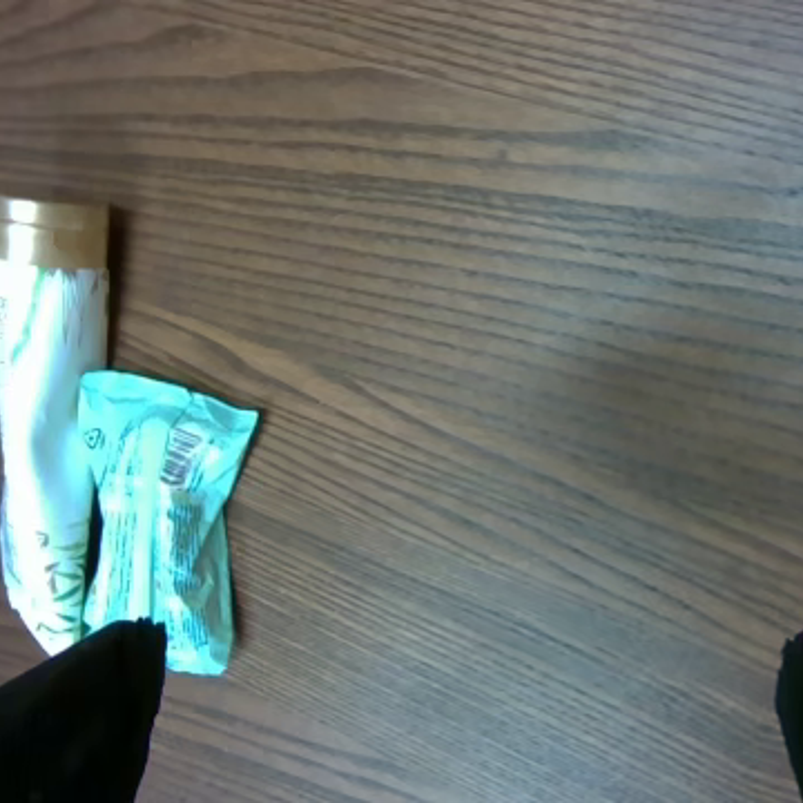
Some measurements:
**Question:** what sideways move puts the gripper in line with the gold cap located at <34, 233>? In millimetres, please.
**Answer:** 174mm to the left to line up with the gold cap located at <34, 233>.

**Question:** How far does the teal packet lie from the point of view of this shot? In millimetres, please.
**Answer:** It's about 301mm away.

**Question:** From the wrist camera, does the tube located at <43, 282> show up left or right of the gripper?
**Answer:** My answer: left.

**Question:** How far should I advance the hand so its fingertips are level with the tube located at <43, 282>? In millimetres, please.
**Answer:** Approximately 207mm.

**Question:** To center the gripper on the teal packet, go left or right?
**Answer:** Left, that's it.

